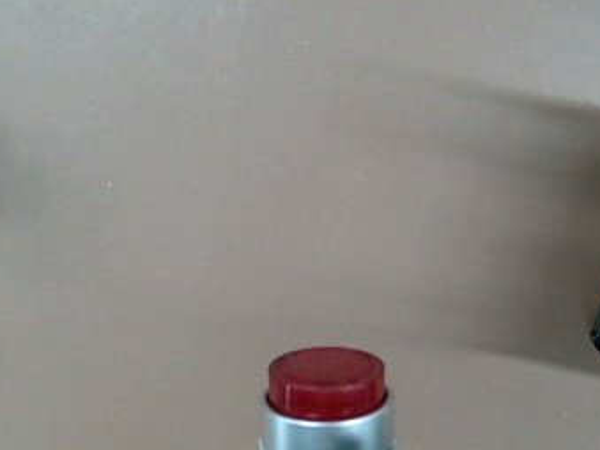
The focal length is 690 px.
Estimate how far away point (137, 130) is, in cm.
41.3
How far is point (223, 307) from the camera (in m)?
0.453
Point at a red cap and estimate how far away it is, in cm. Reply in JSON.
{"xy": [326, 385], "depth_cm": 13.2}
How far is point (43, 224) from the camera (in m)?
0.427
